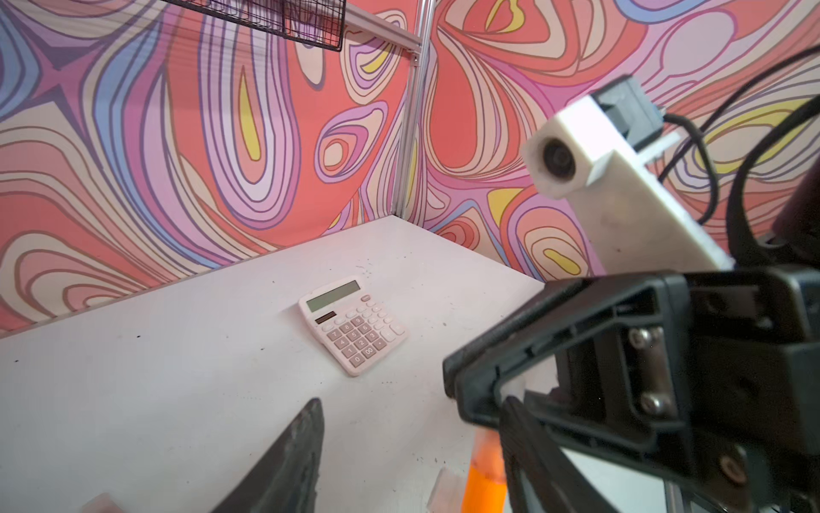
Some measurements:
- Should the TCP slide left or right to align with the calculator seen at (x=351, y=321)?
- left
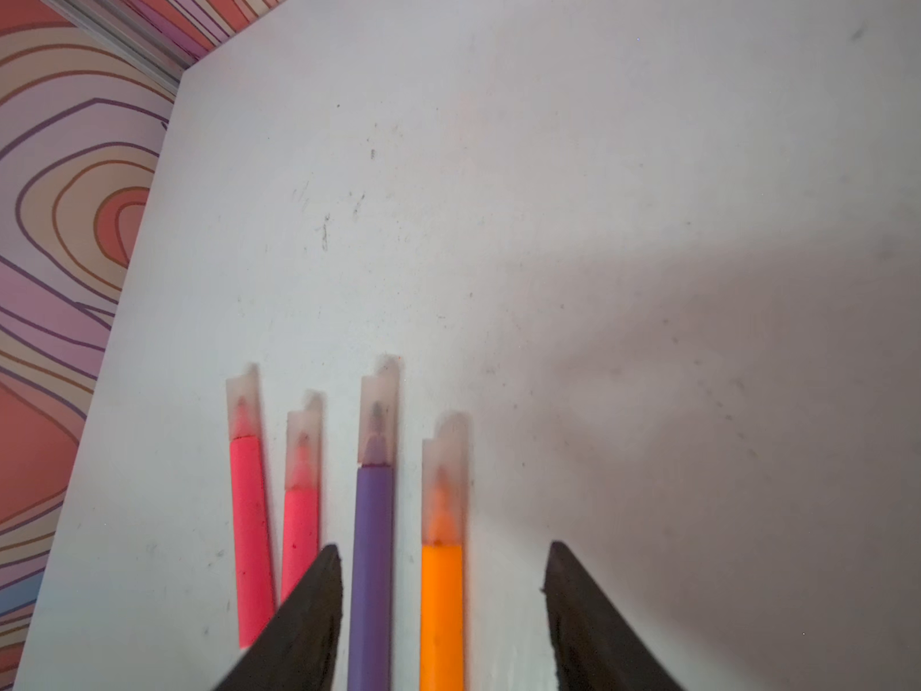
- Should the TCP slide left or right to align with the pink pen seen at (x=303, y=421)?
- left
